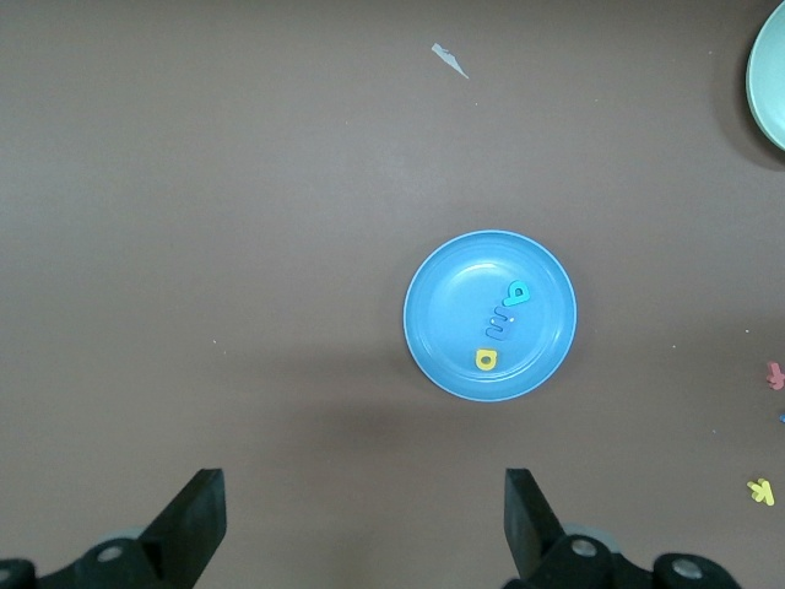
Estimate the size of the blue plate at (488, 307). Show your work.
Real size ≈ 19.6 cm
Edges: (404, 315), (575, 315)
Size in the image = 575 - 404 = 171 px
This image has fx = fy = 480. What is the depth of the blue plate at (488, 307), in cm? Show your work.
Depth = focal length · real size / size in the image = 480 · 19.6 / 171 = 55.0 cm
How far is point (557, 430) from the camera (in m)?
0.579
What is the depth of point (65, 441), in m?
0.585
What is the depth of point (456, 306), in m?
0.557
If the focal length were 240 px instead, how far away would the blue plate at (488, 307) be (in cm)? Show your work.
Depth = focal length · real size / size in the image = 240 · 19.6 / 171 = 27.5 cm
